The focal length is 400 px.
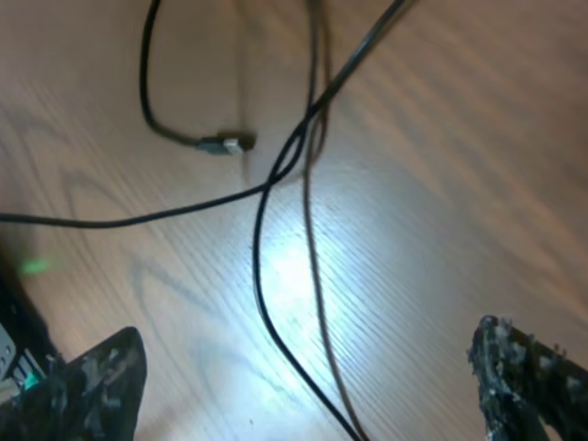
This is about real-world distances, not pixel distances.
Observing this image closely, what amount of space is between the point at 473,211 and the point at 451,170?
0.086 feet

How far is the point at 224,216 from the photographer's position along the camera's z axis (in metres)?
0.304

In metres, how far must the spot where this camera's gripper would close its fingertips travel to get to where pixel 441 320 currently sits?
0.174

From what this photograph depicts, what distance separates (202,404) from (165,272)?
11.7cm

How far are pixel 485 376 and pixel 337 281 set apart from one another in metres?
0.179

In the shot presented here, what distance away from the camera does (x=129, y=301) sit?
36.5cm

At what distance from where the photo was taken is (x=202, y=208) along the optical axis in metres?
0.313

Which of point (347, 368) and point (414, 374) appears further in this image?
point (347, 368)

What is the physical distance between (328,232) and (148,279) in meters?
0.177

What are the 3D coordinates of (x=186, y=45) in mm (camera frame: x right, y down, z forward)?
(-81, -133, 301)

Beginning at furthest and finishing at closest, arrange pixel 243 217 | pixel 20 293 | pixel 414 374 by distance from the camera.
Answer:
pixel 20 293 > pixel 243 217 > pixel 414 374

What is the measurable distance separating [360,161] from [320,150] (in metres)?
0.029

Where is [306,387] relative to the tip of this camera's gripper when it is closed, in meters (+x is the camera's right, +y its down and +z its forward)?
(0.009, 0.088, 0.196)

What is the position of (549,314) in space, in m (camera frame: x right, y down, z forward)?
(0.140, 0.052, 0.215)

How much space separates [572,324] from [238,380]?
234 mm

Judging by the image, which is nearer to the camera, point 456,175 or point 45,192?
point 456,175

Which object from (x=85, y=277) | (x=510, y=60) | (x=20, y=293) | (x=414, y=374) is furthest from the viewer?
(x=20, y=293)

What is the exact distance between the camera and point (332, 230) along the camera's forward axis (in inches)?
10.50

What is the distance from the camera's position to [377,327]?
0.261 m

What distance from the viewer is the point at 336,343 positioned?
0.276m

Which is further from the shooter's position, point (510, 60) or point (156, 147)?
point (156, 147)

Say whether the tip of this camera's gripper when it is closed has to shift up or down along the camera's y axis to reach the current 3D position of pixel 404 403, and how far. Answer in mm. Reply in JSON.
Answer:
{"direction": "down", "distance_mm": 86}

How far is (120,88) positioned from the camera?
33.7 cm

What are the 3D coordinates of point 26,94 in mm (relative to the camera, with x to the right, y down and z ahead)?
(-267, -125, 395)

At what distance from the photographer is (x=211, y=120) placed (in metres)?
0.299

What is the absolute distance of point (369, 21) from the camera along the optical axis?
239 millimetres

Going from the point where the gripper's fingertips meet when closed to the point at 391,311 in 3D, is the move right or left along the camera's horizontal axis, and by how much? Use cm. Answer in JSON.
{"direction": "right", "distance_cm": 6.2}
